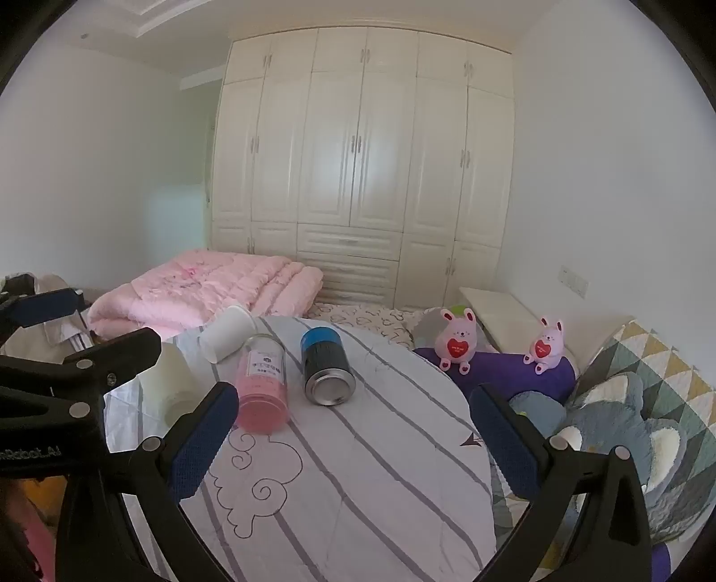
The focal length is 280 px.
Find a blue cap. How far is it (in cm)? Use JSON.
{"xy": [319, 334], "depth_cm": 41.0}
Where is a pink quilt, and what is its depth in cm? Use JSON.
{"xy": [180, 296], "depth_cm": 99.5}
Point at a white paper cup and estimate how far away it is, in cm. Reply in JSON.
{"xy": [235, 324], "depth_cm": 43.1}
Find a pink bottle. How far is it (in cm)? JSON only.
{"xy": [262, 388], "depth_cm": 28.3}
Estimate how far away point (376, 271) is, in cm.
213.9
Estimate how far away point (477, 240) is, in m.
1.963
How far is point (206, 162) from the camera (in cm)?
295.4
